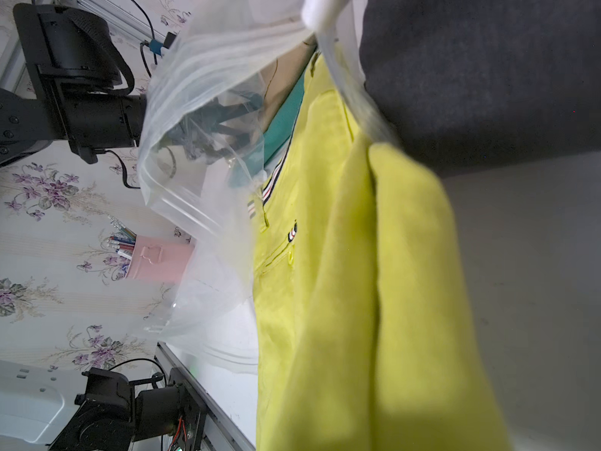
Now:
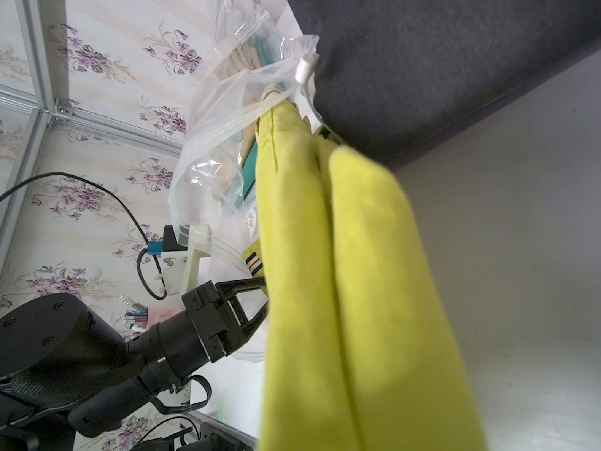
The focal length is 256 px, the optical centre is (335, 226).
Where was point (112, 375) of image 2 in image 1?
moved
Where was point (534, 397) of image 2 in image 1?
out of view
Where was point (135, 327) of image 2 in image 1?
[121, 252]
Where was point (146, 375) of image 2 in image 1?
moved
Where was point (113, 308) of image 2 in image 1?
[103, 225]
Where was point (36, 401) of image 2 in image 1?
moved
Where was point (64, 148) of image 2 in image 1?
hidden
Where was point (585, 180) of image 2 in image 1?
out of view
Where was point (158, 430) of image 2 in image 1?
[132, 357]
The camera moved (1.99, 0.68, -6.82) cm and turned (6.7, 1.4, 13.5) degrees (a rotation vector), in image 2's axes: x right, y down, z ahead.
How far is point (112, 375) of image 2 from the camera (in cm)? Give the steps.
Same point in image 1: it moved, so can't triangulate
Depth by eye ≈ 21.5 cm
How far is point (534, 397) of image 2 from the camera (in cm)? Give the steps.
Same point in image 1: out of view, so can't triangulate
Depth by eye ≈ 14.7 cm
